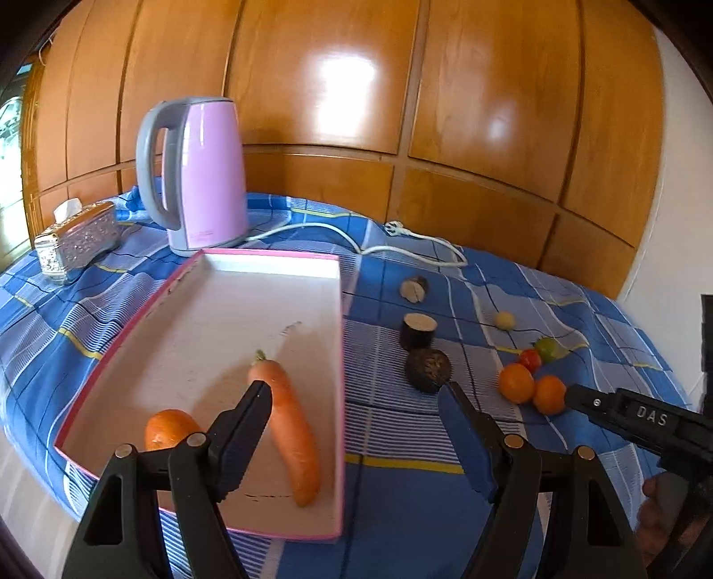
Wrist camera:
- camera-to-carrot at [288, 423] minus camera-to-orange at [170, 430]?
- 1.3 in
- Please determine how far apart the orange at [170, 430] and the carrot at [288, 423] are.
- 2.7 in
- what is distance of the spot at [208, 207] to the camera
- 13.0 in
- distance camera the spot at [416, 361]
- 8.5 in
- Work out how far the spot at [456, 501] is from the camera's viewpoint.
- 5.3 in
